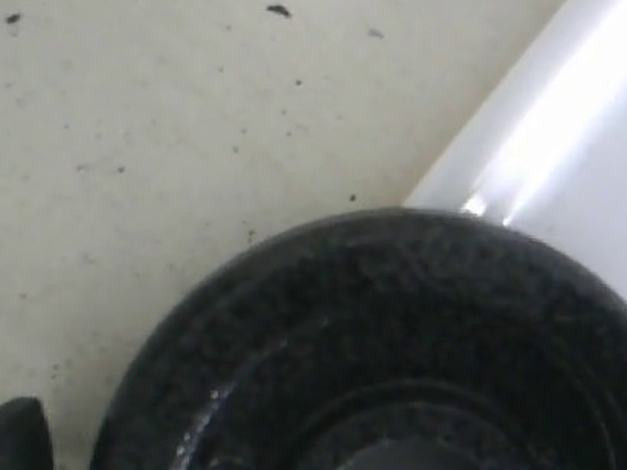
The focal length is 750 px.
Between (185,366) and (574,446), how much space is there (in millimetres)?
57

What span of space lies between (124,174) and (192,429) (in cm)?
4.5

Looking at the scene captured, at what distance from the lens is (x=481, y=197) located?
12.0 cm

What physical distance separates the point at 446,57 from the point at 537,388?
5.5 cm

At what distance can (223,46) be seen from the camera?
12.4 centimetres

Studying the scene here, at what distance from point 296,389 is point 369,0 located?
0.063 m

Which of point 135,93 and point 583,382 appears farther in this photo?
point 135,93

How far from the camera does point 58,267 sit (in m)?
0.129

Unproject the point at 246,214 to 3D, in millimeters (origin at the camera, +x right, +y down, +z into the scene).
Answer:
(-11, -3, 126)

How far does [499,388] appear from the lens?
0.105 m

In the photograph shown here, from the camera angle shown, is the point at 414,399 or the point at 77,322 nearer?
the point at 414,399

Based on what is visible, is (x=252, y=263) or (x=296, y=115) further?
(x=296, y=115)

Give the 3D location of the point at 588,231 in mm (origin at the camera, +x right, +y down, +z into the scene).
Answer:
(46, -1, 122)

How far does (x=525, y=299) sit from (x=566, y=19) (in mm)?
44

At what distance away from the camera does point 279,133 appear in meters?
0.125

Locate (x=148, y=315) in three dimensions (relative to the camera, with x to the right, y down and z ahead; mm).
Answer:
(-27, 13, 129)

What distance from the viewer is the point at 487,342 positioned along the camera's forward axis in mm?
104

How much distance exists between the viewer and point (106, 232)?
0.421ft

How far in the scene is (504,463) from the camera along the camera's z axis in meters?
0.107

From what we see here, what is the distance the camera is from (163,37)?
12.5 centimetres

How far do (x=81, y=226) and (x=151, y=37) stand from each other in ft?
0.108
